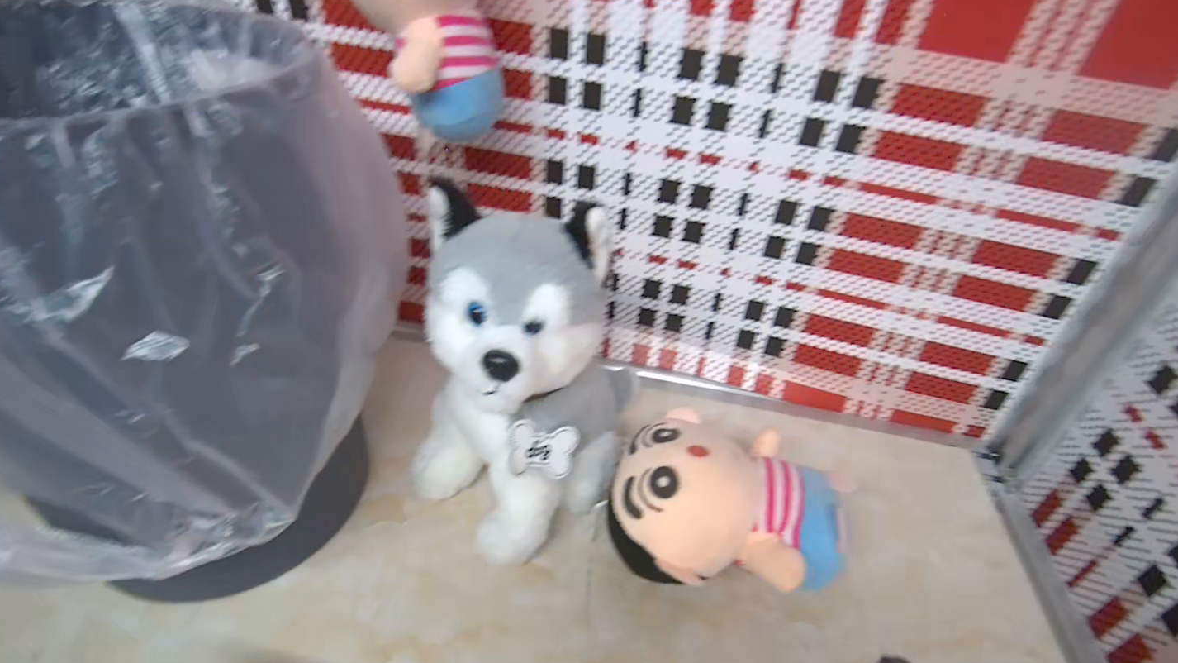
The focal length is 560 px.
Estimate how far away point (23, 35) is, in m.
0.308
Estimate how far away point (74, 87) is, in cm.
32.7
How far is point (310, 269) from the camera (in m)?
0.253
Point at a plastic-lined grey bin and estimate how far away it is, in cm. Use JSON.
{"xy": [100, 220], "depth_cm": 19.5}
